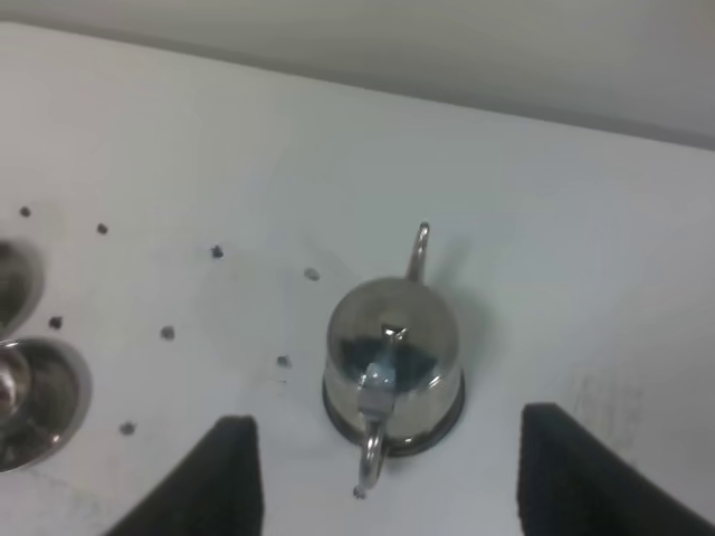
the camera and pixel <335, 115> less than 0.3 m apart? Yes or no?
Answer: no
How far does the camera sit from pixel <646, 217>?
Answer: 0.523 m
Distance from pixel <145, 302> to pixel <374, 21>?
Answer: 0.313 m
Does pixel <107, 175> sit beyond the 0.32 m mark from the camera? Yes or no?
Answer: yes
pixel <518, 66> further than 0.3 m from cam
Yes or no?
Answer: yes
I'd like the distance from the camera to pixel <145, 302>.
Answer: 0.505 m
